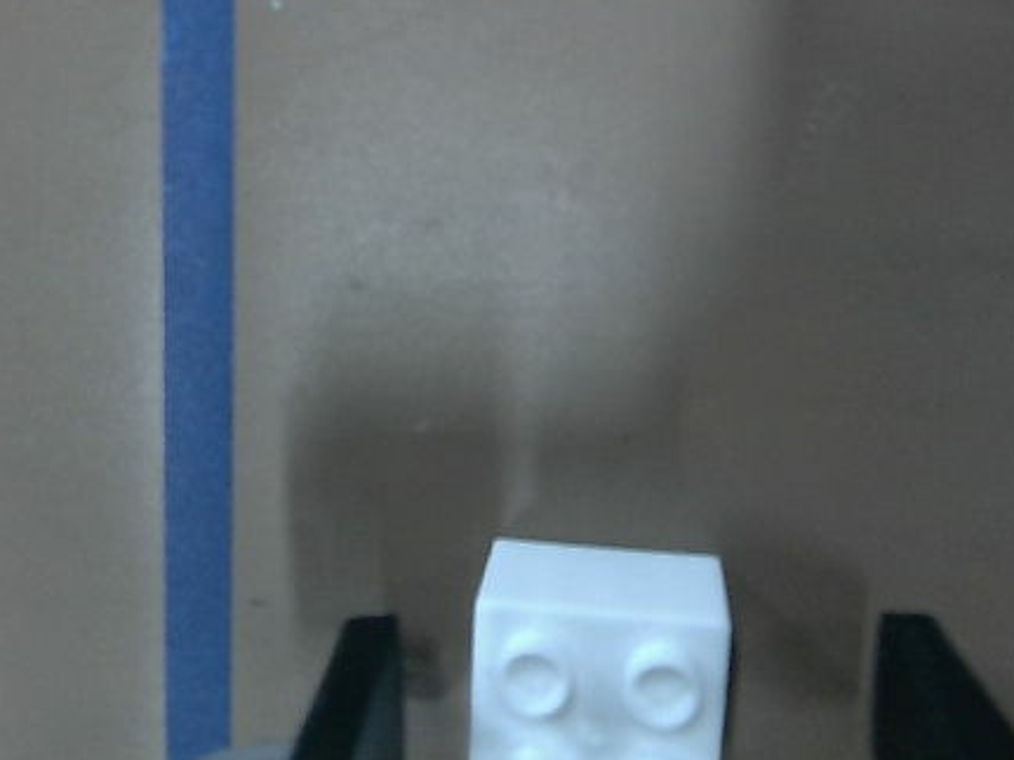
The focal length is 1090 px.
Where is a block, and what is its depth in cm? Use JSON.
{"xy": [601, 643], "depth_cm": 13.8}
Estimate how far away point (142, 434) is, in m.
0.16
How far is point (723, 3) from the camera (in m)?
0.14
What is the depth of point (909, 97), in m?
0.14
